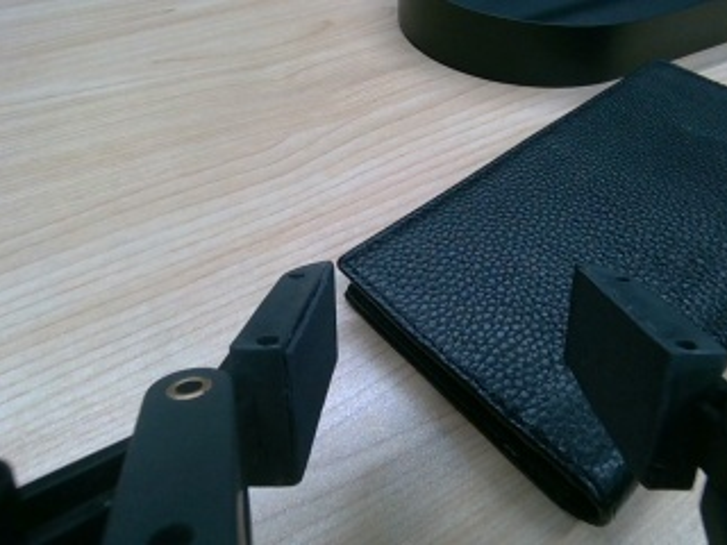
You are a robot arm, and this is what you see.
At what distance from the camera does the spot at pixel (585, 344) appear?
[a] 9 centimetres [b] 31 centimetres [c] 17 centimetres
[a]
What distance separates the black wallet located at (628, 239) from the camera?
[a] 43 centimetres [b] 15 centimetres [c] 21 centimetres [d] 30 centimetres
[b]
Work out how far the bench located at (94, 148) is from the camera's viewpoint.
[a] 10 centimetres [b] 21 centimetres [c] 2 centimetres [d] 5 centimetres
[b]
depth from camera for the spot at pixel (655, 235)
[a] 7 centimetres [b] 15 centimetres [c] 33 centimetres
[b]
